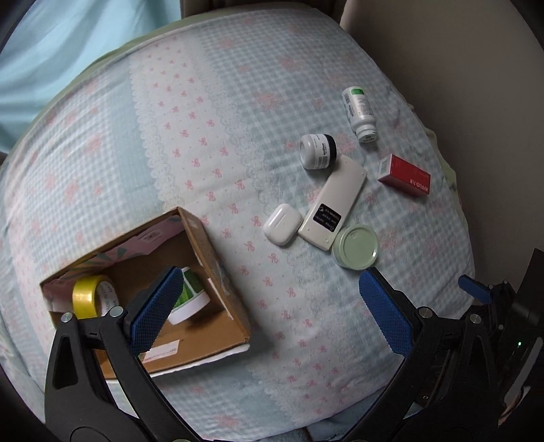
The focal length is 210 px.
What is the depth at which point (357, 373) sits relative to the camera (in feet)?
0.943

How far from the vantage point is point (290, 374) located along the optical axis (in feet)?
0.877

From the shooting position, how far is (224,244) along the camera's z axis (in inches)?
11.40

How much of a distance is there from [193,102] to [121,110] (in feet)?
0.514

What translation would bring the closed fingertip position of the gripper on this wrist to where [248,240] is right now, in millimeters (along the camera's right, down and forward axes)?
(-34, -6, 168)

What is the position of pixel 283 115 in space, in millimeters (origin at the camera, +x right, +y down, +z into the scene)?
(18, -183, 330)

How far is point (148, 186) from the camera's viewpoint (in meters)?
0.295

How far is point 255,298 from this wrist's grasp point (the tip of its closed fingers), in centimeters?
17.4

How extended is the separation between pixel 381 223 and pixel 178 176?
342 mm

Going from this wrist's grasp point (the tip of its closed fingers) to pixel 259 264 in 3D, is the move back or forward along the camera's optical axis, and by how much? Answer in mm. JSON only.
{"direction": "forward", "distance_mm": 165}

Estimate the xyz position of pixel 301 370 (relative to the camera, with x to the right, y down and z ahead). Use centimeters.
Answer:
(4.6, 24.0, 27.0)

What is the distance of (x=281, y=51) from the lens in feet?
1.126

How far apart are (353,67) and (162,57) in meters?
0.433

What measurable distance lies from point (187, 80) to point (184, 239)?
0.994 ft

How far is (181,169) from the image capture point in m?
0.300

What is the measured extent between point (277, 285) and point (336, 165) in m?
0.206

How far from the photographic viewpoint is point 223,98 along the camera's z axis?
0.316 m

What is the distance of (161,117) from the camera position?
0.302 metres

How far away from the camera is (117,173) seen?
0.924 ft

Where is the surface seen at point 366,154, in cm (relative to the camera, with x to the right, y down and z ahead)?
(16.7, -11.8, 33.4)

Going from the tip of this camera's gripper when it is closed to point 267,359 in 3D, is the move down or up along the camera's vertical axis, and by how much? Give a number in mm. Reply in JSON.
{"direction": "down", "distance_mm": 178}

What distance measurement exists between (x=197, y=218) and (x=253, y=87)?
0.255 m
